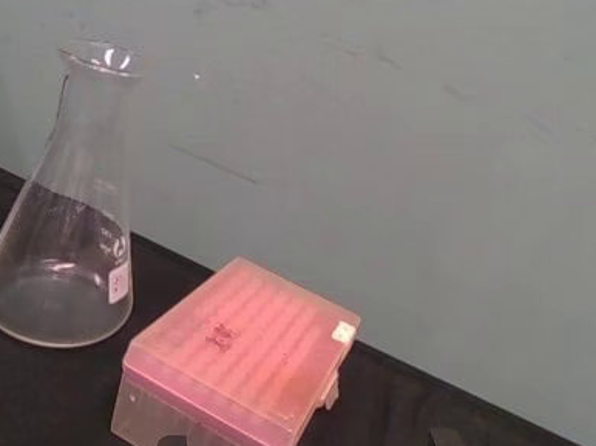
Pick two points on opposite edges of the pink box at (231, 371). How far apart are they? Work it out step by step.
Physical size: about 8.4 cm
Edges: (153, 324), (309, 418)
Apparent size = sqrt((309 - 153)^2 + (418 - 324)^2) = 182 px
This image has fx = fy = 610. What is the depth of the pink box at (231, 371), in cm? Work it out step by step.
Depth = focal length * physical size / apparent size = 610 * 8.4 / 182 = 28.2 cm
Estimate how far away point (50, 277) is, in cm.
31.5
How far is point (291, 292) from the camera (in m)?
0.353
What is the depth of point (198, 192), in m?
0.749
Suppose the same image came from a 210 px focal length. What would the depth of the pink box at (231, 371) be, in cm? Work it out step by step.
Depth = focal length * physical size / apparent size = 210 * 8.4 / 182 = 9.7 cm
